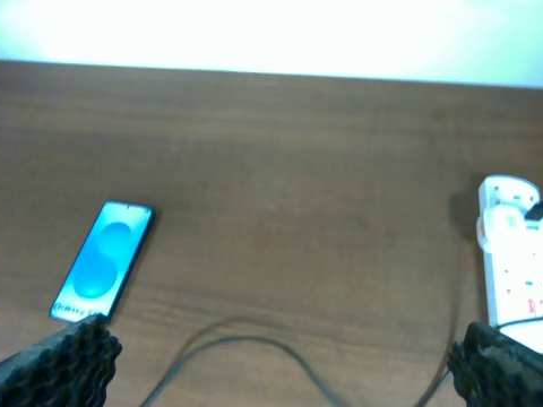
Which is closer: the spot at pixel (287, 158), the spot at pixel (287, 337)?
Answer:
the spot at pixel (287, 337)
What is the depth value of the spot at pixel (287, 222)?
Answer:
476 mm
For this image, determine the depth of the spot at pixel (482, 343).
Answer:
83 mm
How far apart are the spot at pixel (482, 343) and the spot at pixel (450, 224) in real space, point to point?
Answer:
409 mm
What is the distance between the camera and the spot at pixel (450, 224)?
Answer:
452 mm
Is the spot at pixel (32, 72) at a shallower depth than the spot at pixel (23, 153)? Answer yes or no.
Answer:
no
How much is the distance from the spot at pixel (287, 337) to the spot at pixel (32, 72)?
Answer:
648 mm
